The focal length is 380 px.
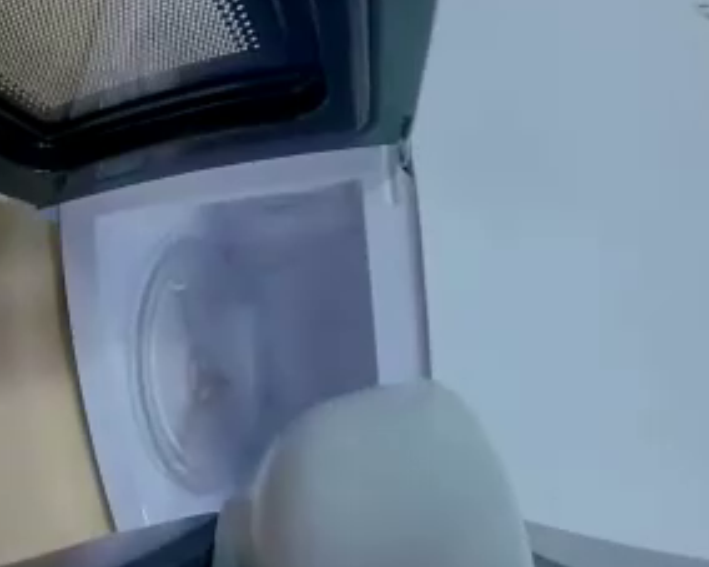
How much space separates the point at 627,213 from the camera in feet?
2.227

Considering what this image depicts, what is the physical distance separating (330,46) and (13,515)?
0.854 feet

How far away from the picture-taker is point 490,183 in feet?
2.282

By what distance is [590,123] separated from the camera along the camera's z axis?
2.240 feet

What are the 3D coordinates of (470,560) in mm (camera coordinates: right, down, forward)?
(25, 57, 65)

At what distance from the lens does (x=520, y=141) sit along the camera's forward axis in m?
0.691

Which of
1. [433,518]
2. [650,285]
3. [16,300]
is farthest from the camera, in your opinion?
[650,285]

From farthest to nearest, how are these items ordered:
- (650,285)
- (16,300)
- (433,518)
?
(650,285) > (16,300) > (433,518)

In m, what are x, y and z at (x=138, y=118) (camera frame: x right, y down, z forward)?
(-0.097, -0.078, 0.152)

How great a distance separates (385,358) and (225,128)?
0.144 m

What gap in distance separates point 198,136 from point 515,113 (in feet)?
2.327

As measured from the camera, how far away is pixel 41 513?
14.5 centimetres

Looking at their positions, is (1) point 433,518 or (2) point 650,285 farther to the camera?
(2) point 650,285

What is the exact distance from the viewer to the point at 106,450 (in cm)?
19.9

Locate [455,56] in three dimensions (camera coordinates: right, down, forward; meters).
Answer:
(0.207, -0.461, 0.708)

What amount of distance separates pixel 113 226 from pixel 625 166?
86.8cm

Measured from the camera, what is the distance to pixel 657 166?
679 millimetres

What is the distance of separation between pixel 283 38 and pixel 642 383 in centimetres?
89.1

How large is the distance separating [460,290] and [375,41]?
24.28 inches

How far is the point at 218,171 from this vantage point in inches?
7.78

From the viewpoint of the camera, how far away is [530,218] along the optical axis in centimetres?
68.7

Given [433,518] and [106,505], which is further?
[106,505]
